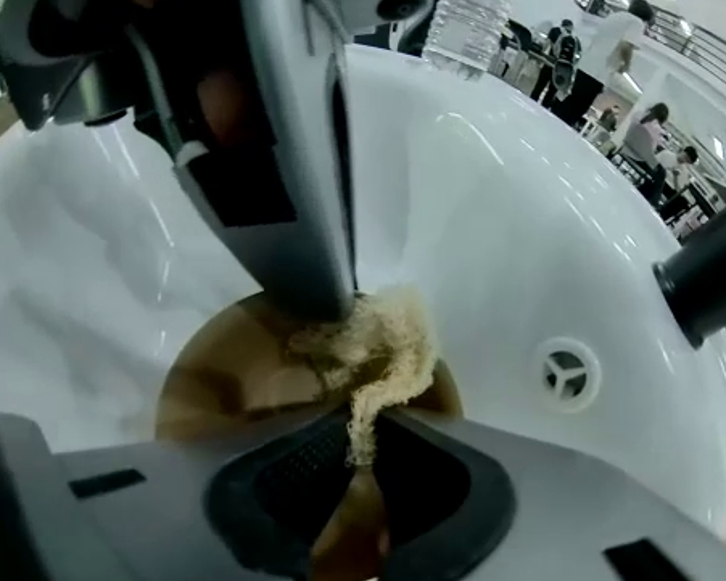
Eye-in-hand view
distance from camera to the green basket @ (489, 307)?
I can't spot any green basket.

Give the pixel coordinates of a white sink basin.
(528, 251)

